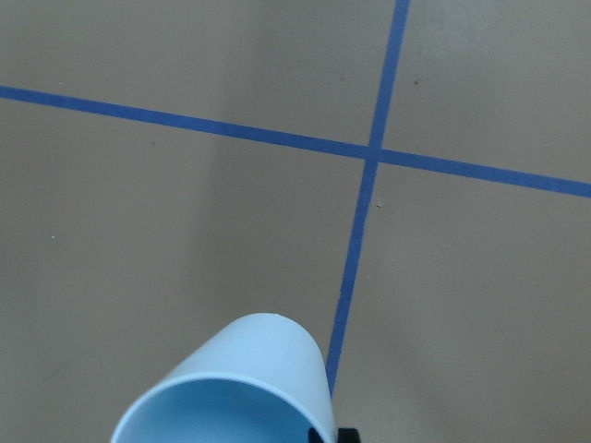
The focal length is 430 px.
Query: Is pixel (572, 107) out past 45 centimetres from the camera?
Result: No.
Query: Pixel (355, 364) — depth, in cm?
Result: Approx. 34.1 centimetres.
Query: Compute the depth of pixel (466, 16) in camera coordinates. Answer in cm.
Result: Approx. 31.0 centimetres.
